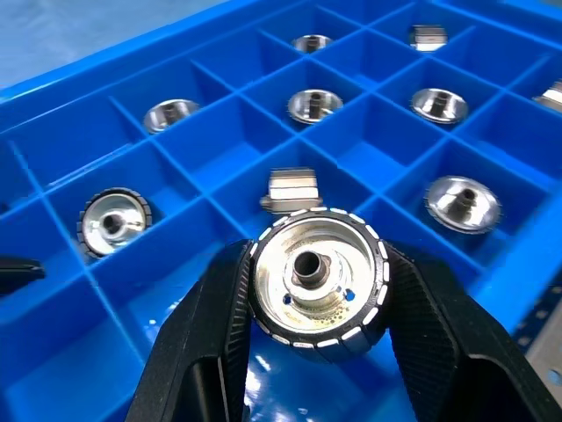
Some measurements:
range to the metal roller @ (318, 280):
8.2 centimeters.
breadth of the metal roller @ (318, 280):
3.3 centimeters.
